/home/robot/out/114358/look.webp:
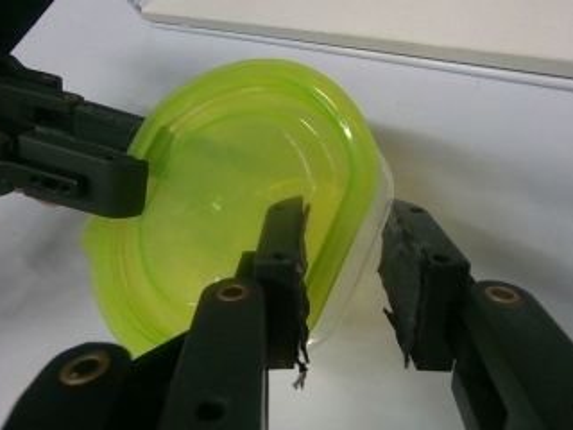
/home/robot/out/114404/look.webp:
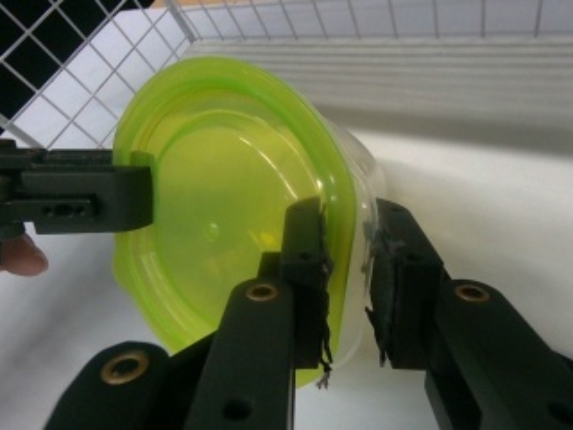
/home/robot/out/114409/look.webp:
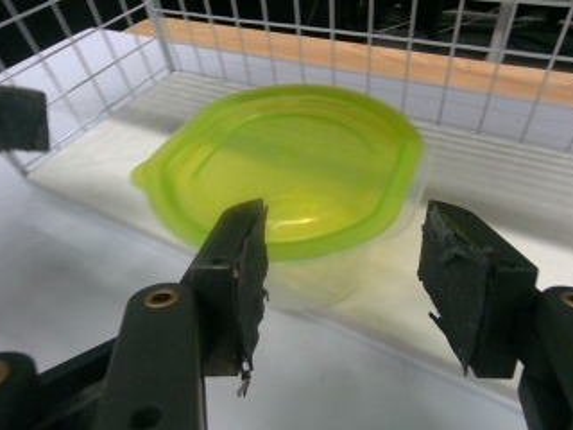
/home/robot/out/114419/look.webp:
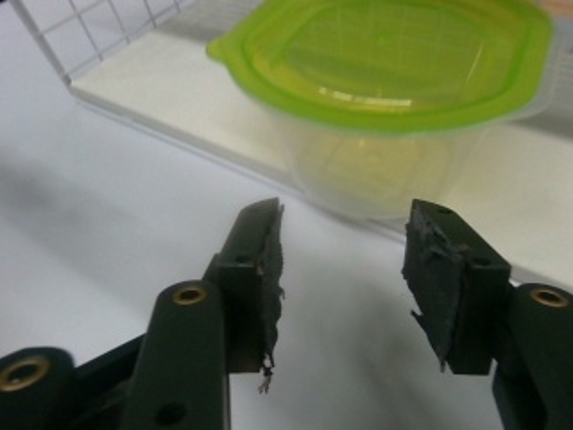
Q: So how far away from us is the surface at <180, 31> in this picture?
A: 28.2 centimetres
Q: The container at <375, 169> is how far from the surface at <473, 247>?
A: 10.4 centimetres
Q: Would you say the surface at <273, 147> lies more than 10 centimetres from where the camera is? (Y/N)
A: Y
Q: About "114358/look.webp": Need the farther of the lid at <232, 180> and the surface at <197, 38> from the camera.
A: The surface at <197, 38>
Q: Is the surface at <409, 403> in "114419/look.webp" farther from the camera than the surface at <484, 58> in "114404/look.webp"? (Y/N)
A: N
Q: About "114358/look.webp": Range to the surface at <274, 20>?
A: 23.4 centimetres
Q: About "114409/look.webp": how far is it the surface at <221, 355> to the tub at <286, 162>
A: 10.4 centimetres
